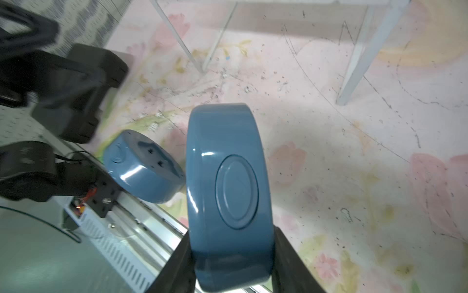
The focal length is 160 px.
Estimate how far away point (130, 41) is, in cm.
49.8
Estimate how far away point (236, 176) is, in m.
0.076
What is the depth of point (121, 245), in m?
0.316
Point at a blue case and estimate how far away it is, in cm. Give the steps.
Pixel: (228, 189)
Edge pixels: (187, 200), (269, 194)
Apparent size = √((269 - 187)² + (200 - 194)²) = 82 px
Real size ≈ 3.8 cm
Distance from the camera = focal length · real size / apparent size = 160 · 3.8 / 82 = 7.4 cm
